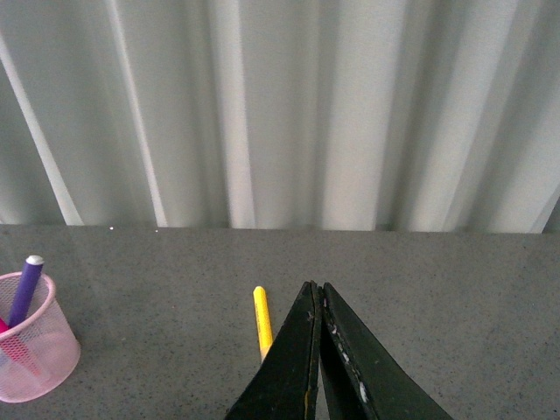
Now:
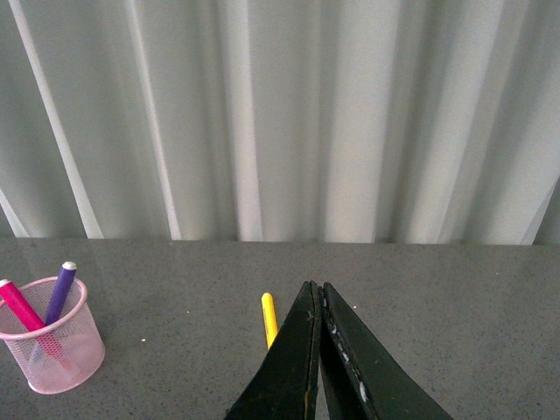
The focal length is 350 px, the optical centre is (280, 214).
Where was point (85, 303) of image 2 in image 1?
[54, 301]
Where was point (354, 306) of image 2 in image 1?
[354, 301]
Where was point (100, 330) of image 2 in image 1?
[76, 328]
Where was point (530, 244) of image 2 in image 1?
[540, 233]
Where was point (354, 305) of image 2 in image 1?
[354, 300]
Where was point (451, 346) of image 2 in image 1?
[458, 345]
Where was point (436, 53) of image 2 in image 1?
[448, 22]
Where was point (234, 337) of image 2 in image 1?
[223, 335]
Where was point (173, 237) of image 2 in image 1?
[159, 224]
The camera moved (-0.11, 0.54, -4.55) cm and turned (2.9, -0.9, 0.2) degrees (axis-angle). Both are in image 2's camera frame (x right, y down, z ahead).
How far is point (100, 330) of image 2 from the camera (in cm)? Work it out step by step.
Match in image 1: (76, 328)
Lens distortion: small
Without the rotation = (76, 328) rotated by (-2.9, 0.9, -0.2) degrees = (80, 348)
Parallax in x = 80 − 100 = -20 px
Pixels from centre = 80 − 280 = -200 px
Depth = (focal length × move right − pixels from centre × move ahead) ÷ parallax = (350 × (-0.11) − (-200) × (-4.55)) ÷ (-20) = (-38.5 − 910) ÷ (-20) = -948.5 ÷ (-20) = 47.4 cm
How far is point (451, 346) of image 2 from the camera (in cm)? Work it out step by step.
Match in image 1: (458, 345)
Lens distortion: small
Without the rotation = (458, 345) rotated by (-2.9, 0.9, -0.2) degrees = (469, 366)
Parallax in y = 366 − 346 = 20 px
Pixels from centre = 366 − 214 = 152 px
Depth = (focal length × move down − pixels from centre × move ahead) ÷ parallax = (350 × 0.54 − 152 × (-4.55)) ÷ 20 = (189 − (-691.6)) ÷ 20 = 880.6 ÷ 20 = 44.0 cm
